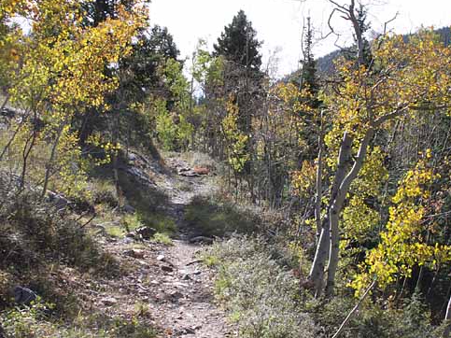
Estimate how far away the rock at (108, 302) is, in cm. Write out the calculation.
Opposite edges: (100, 301), (117, 301)
Physical size ≈ 28.3 cm
Apparent size = 117 - 100 = 17 px
Focal length ≈ 410 px
Distance = focal length × physical size / apparent size = 410 × 28.3 / 17 = 682.5 cm
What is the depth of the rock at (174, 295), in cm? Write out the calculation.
Opposite edges: (165, 294), (183, 294)
Physical size ≈ 33.6 cm
Apparent size = 183 - 165 = 18 px
Distance = focal length × physical size / apparent size = 410 × 33.6 / 18 = 765.3 cm
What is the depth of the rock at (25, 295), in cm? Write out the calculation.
Opposite edges: (14, 295), (37, 295)
Physical size ≈ 30.5 cm
Apparent size = 37 - 14 = 23 px
Distance = focal length × physical size / apparent size = 410 × 30.5 / 23 = 543.7 cm
